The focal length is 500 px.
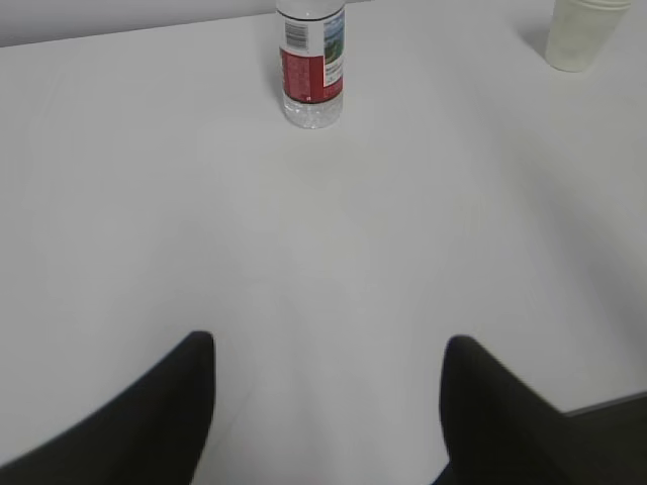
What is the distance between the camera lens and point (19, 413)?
1.114ft

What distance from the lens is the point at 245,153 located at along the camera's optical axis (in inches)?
19.57

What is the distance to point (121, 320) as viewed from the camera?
382 millimetres

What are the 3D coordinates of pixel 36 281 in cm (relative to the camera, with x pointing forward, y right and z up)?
(40.8, -23.3, -4.5)

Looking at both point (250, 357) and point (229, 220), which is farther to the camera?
point (229, 220)

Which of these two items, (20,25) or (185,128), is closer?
(185,128)

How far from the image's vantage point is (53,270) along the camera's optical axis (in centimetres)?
41.5

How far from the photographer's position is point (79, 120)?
54.0 cm

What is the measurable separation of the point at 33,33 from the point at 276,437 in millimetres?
637

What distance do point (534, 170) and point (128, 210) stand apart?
14.80 inches

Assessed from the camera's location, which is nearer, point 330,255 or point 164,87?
point 330,255

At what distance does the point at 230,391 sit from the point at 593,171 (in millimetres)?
373

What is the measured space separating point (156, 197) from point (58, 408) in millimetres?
195

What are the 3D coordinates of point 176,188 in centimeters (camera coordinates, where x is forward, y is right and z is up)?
(46.9, -13.9, 3.5)

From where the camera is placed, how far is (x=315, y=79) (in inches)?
18.48

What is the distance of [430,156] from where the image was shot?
48.5 cm

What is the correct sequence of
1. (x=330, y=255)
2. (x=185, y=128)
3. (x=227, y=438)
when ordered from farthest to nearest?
1. (x=185, y=128)
2. (x=330, y=255)
3. (x=227, y=438)

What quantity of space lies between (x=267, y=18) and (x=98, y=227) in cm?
37.5

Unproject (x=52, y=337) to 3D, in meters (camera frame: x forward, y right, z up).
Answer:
(0.375, -0.203, -0.084)

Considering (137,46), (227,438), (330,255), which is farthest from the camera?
(137,46)

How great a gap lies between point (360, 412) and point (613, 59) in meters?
0.501

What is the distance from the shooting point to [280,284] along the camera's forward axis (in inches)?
15.64

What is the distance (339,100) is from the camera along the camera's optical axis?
51.1cm
